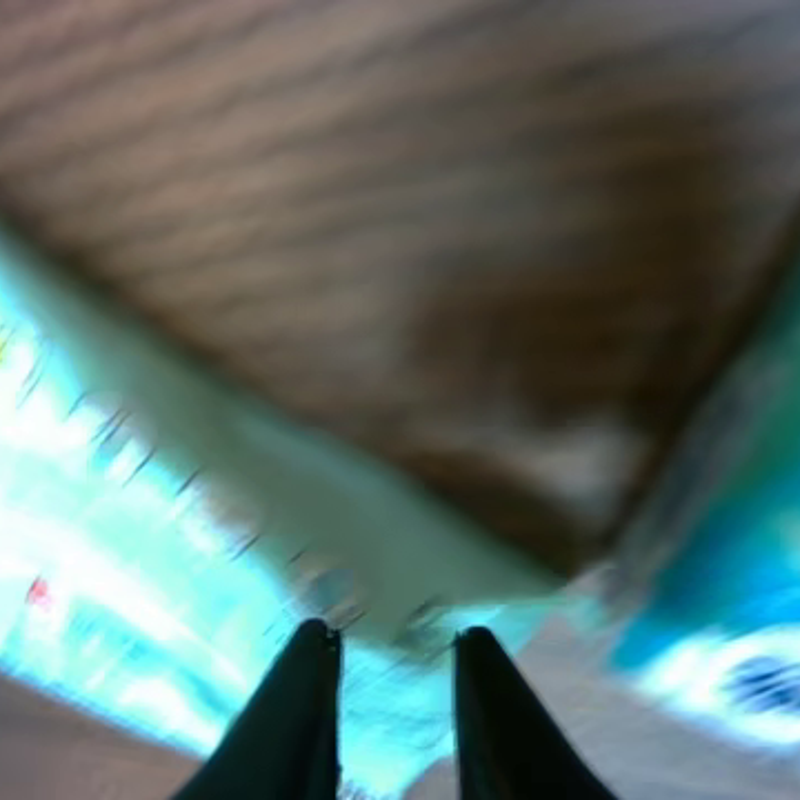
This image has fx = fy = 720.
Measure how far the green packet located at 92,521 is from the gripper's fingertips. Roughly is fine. Roughly 5 cm.
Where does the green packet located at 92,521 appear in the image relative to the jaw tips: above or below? Above.
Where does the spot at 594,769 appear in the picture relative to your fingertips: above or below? Below.
